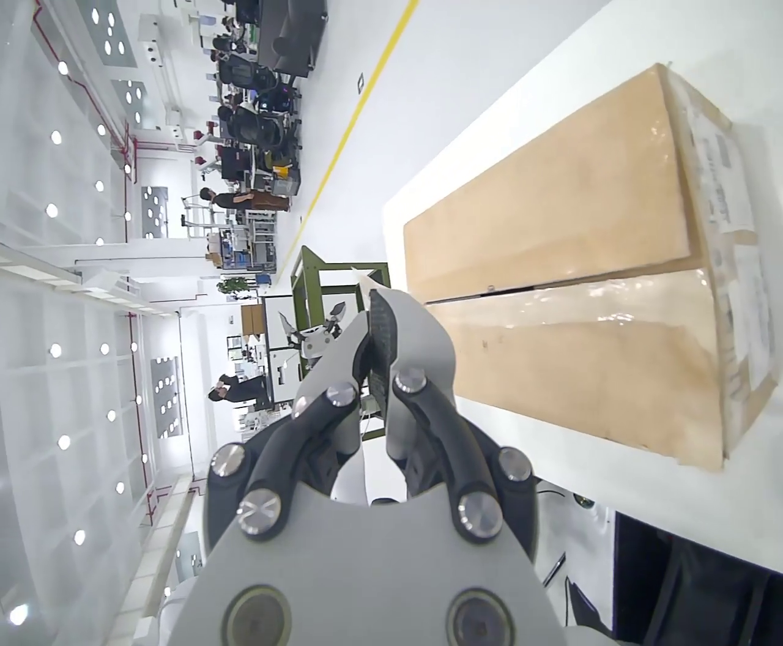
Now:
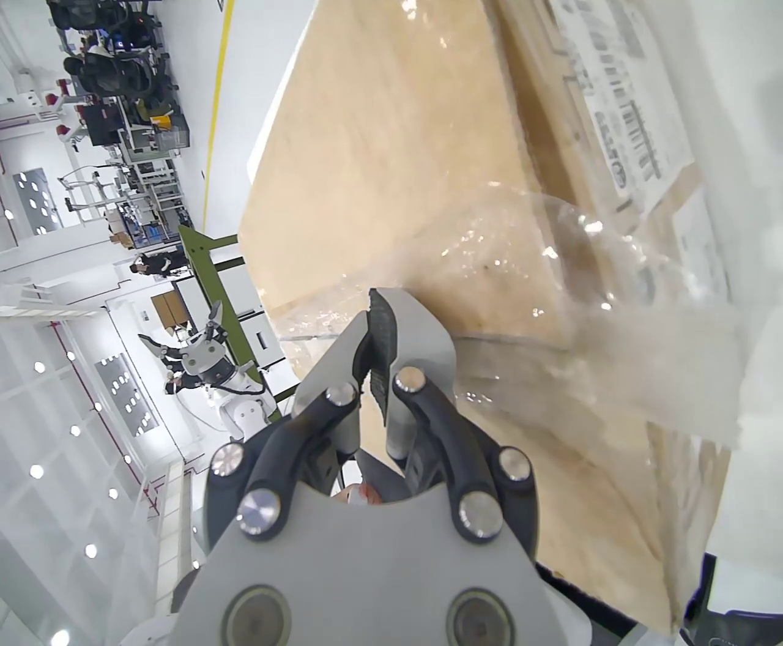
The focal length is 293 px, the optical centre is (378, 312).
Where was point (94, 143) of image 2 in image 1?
[223, 176]
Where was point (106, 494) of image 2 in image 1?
[114, 486]
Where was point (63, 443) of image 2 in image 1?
[97, 423]
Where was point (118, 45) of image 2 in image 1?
[263, 106]
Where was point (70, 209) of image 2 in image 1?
[182, 224]
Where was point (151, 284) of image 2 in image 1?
[223, 302]
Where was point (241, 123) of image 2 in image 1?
[348, 184]
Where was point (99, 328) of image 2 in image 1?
[166, 329]
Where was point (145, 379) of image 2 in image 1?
[187, 386]
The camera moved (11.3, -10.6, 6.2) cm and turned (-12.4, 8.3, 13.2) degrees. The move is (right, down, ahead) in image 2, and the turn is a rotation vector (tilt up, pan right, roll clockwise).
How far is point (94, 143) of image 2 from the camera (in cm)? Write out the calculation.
Match in image 1: (223, 176)
Lens distortion: too large to triangulate
Depth ~ 336.7 cm
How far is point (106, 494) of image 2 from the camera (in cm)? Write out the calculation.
Match in image 1: (114, 486)
Lens distortion: too large to triangulate
Depth ~ 471.9 cm
